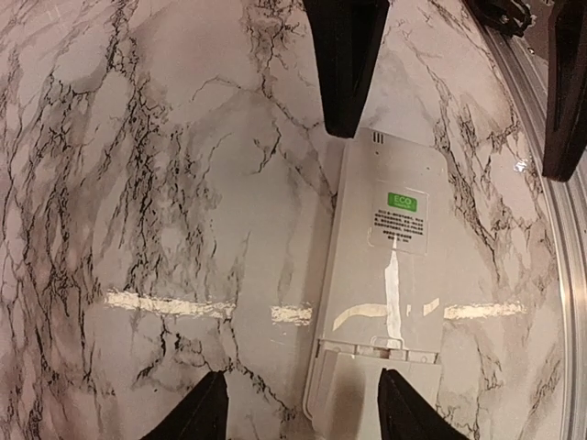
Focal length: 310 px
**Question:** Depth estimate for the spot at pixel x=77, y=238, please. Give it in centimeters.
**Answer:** 12.4 cm.

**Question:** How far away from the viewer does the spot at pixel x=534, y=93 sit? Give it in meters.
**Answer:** 0.220 m.

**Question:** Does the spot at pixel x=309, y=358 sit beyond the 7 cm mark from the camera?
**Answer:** Yep.

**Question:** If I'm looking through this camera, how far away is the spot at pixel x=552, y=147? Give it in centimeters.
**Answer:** 6.2 cm.

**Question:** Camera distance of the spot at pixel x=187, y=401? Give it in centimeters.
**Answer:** 7.2 cm.

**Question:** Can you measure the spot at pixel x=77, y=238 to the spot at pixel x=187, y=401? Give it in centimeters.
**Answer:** 10.2 cm.

